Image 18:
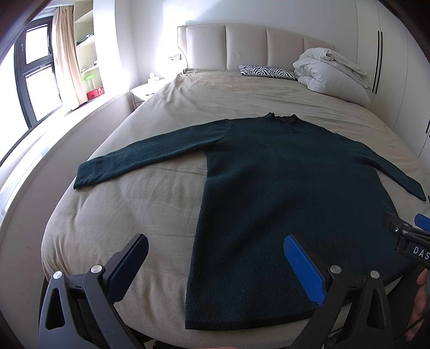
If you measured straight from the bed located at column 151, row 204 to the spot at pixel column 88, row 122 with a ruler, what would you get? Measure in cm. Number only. 114.8
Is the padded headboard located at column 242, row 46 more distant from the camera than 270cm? no
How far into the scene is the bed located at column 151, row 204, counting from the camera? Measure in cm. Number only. 24.3
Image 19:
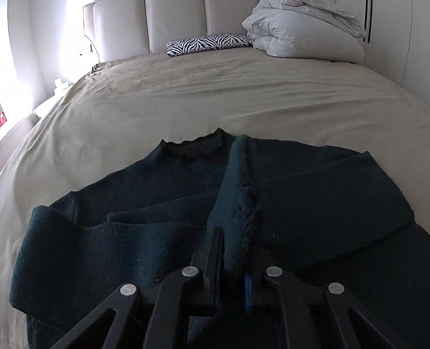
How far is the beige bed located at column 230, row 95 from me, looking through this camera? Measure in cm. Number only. 47.8
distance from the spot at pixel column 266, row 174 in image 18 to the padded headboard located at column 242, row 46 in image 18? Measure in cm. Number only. 167.2
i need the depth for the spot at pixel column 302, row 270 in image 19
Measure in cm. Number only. 15.6
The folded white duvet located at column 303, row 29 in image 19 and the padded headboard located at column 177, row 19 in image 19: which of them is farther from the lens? padded headboard
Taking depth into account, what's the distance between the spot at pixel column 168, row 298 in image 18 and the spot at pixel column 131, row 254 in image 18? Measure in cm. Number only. 11.9
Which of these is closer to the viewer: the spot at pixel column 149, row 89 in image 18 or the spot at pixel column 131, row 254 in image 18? spot at pixel column 131, row 254 in image 18
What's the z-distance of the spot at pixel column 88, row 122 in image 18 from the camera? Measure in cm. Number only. 87.7
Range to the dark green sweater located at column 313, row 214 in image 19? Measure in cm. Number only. 19.9
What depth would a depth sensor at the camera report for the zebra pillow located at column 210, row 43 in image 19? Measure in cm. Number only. 110.5
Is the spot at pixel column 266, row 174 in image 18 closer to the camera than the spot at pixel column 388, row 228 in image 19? no
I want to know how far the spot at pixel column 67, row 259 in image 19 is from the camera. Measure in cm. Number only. 15.6
